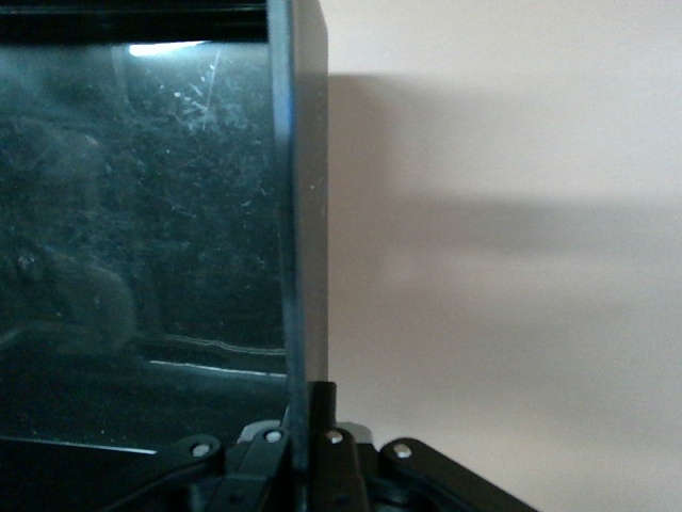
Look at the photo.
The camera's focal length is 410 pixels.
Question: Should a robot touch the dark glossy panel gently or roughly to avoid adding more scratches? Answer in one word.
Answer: Gently

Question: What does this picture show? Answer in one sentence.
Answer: It shows a close-up of a dark, glossy panel or box with a scratched surface beside a plain pale surface, with black gripper fingers at the bottom.

Question: Work out how far the wall at [368, 213] is from the camera's viewpoint.
Answer: 25.0 cm

Question: the depth at the spot at [57, 336]?
Answer: 22.3 cm

Question: how much farther is the spot at [627, 381] compared to the spot at [166, 46]
Answer: 8.2 cm

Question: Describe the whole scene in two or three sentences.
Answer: A dark, shiny object with a scuffed, reflective face fills the left side of the view, and its edge runs from top to bottom near the middle. To the right is a plain off-white surface with soft grey shadows across it. Black gripper parts with silver-coloured screws or pins reach in from the bottom edge.

Question: What distance separates the spot at [663, 94] from the camera?
Answer: 21.2 cm

